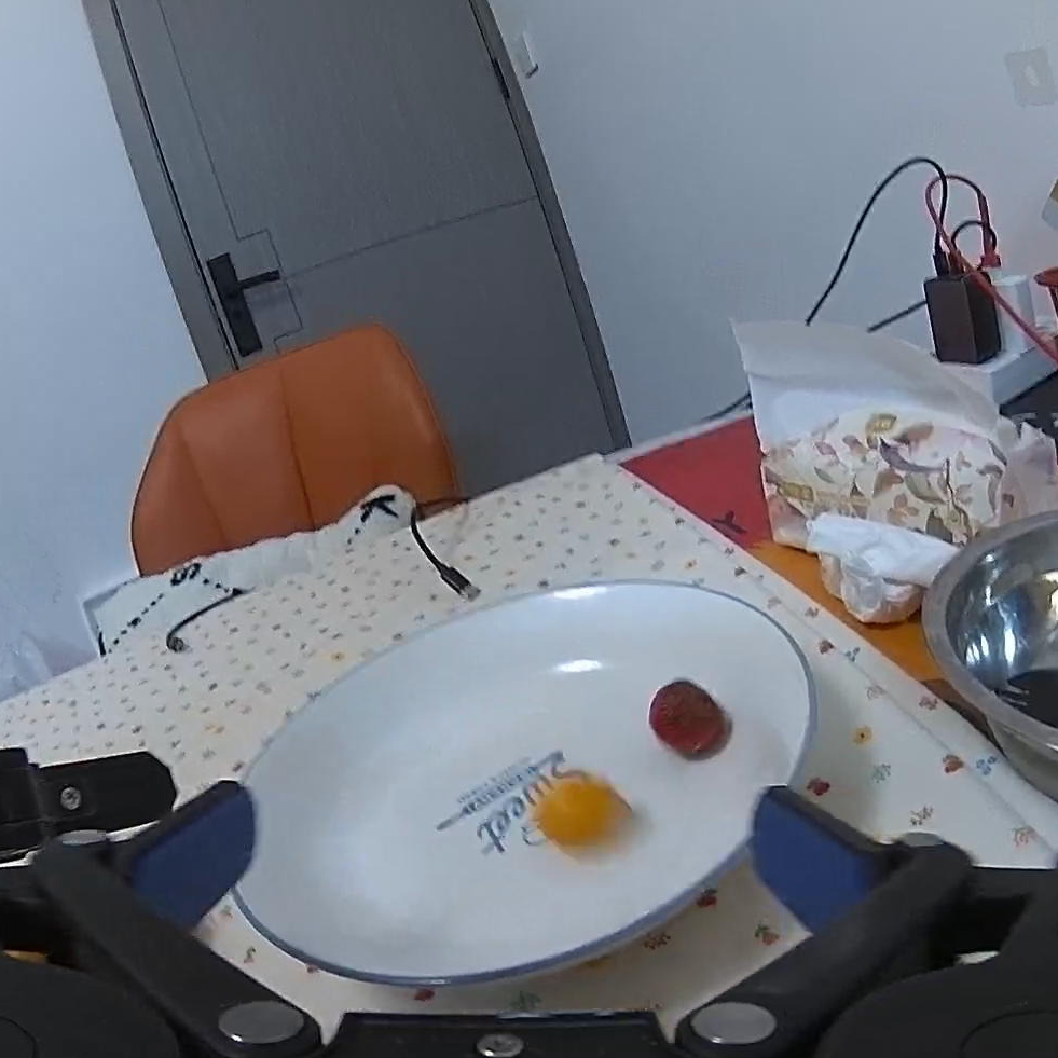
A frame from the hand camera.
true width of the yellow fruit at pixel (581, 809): 0.026 metres
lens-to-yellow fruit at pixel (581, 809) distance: 0.252 metres
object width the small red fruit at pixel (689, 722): 0.029 metres
